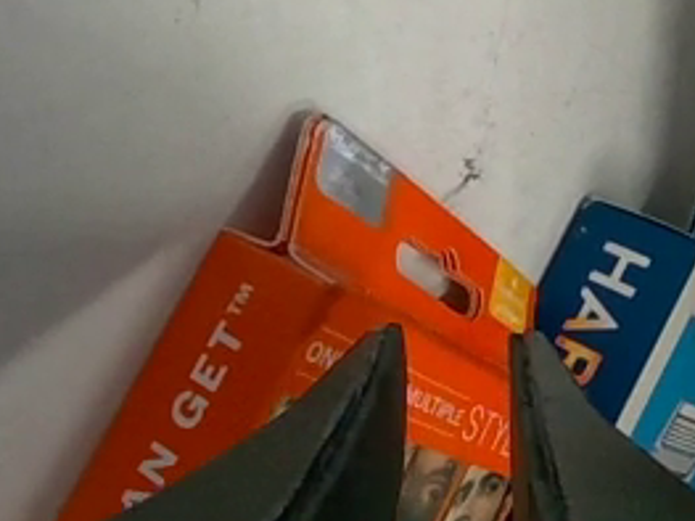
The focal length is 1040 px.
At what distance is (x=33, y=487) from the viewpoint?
165 mm

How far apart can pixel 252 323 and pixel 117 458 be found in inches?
1.16

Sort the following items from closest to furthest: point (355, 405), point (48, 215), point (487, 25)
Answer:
point (355, 405) < point (48, 215) < point (487, 25)

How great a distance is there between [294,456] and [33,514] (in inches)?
3.28

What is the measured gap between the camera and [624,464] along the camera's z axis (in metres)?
0.09

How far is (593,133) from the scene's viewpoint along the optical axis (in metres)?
0.25

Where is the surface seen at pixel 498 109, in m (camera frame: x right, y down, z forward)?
(0.032, -0.032, 0.217)

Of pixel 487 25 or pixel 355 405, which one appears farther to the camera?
pixel 487 25

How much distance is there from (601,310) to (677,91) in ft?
0.24

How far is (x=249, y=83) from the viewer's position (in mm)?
165

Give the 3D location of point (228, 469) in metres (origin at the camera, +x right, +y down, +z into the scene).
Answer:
(-0.010, 0.019, 0.096)

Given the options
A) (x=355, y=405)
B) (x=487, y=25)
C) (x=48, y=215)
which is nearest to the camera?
(x=355, y=405)

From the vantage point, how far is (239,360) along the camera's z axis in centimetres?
16.2

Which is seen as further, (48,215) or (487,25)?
(487,25)

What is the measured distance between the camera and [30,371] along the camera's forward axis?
0.16 m

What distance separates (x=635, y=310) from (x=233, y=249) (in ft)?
0.37

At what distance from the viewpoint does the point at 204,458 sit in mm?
160

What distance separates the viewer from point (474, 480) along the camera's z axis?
0.701ft

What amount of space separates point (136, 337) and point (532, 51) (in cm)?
10.4

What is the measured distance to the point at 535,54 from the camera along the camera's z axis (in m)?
0.22

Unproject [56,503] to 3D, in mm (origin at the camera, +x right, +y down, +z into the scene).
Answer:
(-44, 37, 169)

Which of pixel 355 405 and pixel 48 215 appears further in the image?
pixel 48 215

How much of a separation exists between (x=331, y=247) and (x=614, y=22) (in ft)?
0.35
